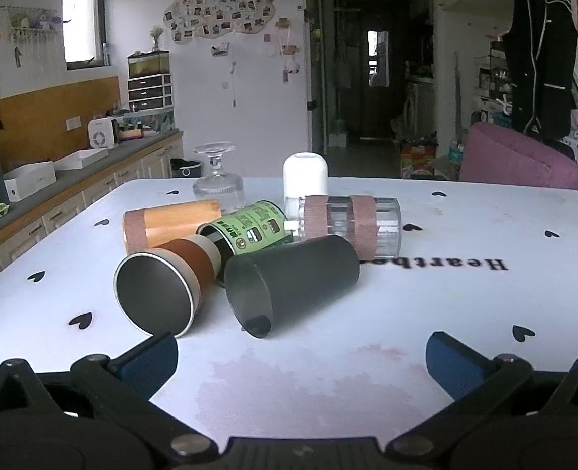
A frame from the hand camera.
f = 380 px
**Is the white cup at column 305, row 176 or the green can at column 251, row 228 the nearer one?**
green can

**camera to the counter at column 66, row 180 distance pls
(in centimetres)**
171.1

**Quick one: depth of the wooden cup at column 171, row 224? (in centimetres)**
41.0

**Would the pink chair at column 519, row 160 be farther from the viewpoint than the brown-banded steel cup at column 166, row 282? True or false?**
true

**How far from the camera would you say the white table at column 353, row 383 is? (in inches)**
10.6

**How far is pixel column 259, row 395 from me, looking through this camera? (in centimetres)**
26.3

